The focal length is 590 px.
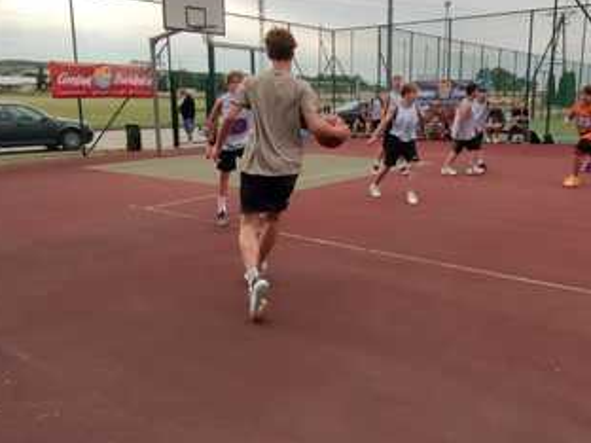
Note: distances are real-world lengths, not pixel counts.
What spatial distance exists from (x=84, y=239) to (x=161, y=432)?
4270 millimetres

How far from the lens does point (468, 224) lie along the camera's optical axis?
23.9 feet

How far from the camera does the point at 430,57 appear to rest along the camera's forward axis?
23907 mm

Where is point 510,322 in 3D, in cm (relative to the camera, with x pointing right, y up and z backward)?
(155, -73, -419)

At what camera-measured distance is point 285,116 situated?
4233 millimetres

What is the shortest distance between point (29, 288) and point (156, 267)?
108 cm

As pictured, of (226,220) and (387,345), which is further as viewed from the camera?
(226,220)

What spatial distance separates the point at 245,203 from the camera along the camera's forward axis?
14.4ft

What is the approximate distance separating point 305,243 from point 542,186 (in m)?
5.81

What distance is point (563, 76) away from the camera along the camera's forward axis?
2209 cm

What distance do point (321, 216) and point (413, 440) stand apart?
16.9 ft

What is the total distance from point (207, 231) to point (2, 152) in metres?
11.9

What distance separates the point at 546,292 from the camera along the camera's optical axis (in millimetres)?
4808

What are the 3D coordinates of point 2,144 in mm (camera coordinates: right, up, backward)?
(-7499, 1982, -15512)

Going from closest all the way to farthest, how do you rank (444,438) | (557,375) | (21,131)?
(444,438)
(557,375)
(21,131)

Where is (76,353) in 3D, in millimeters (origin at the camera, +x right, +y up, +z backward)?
(-1379, -833, -3817)

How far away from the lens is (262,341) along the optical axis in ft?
12.9

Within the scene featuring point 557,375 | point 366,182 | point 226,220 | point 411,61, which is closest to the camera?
point 557,375

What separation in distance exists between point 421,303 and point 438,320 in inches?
14.1

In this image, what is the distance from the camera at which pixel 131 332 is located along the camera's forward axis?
4112 mm

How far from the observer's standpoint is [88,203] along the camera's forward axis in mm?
8975

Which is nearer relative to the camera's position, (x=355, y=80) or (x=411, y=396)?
(x=411, y=396)
